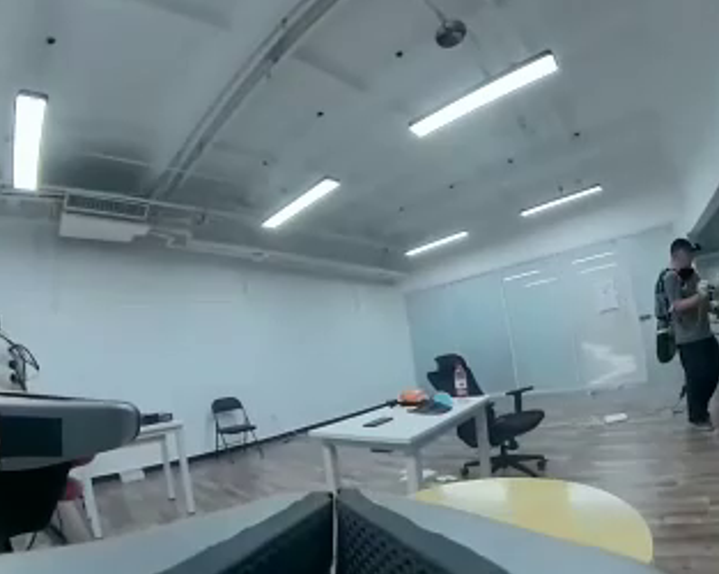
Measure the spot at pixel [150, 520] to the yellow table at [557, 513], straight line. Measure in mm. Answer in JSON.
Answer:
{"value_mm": 2879}
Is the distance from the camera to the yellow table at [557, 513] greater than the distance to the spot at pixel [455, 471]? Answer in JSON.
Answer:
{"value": false}
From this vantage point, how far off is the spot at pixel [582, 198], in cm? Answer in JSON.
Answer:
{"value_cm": 540.6}
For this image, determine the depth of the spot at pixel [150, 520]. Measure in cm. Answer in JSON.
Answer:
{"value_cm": 209.2}
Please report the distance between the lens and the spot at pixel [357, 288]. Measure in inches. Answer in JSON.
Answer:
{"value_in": 267.6}
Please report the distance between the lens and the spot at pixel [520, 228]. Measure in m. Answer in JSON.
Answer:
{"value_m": 6.043}
